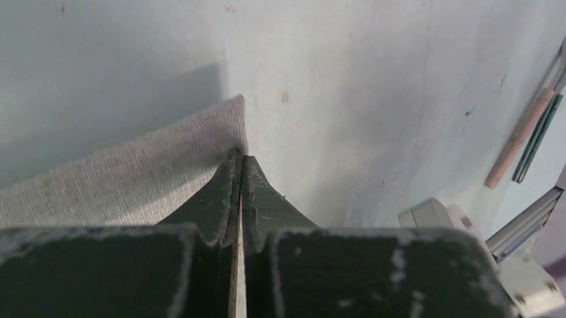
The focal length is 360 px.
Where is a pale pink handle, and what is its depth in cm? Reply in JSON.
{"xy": [525, 127], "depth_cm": 36.6}
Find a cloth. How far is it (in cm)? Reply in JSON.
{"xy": [125, 186], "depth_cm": 13.8}
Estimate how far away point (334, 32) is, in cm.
17.4
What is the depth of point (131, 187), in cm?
13.9
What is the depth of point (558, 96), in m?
0.382
